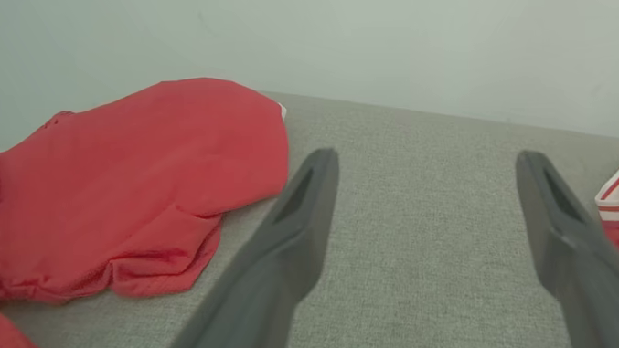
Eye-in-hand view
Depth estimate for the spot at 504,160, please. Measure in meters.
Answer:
Roughly 0.369 m.
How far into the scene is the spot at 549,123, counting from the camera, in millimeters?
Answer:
Roughly 616 mm.
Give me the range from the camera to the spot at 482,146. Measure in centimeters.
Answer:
Roughly 39.2 cm.
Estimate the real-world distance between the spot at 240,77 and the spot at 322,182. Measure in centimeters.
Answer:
Roughly 62.0 cm.
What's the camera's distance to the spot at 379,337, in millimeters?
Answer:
Roughly 231 mm.
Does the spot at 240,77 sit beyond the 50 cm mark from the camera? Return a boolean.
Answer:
True
